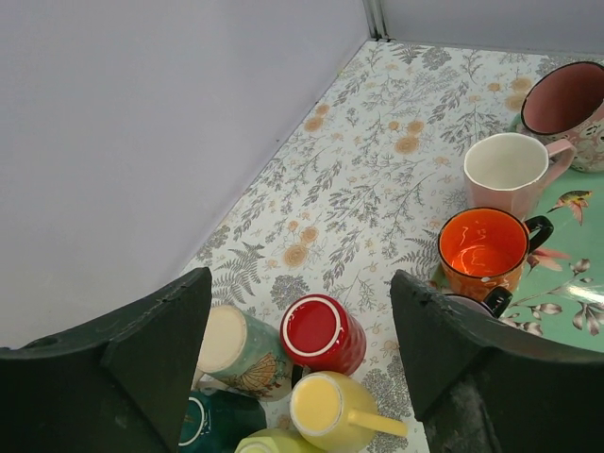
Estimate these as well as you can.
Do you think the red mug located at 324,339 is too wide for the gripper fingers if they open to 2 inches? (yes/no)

Yes.

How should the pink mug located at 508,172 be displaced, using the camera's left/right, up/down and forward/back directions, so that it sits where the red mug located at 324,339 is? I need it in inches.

8.7 inches to the left; 7.4 inches down; 1.1 inches back.

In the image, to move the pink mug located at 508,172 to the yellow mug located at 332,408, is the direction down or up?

Down.

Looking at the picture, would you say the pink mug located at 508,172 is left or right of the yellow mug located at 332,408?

Right.

